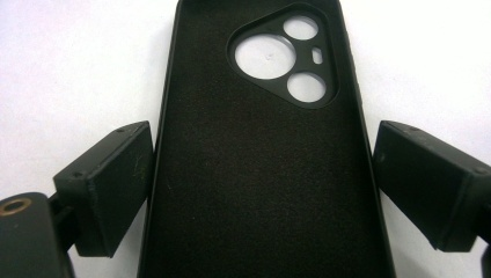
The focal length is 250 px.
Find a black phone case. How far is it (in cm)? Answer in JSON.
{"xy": [264, 211], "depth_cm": 8.4}
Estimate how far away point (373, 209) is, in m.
0.083
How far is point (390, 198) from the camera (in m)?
0.081
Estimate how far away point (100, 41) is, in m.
0.127
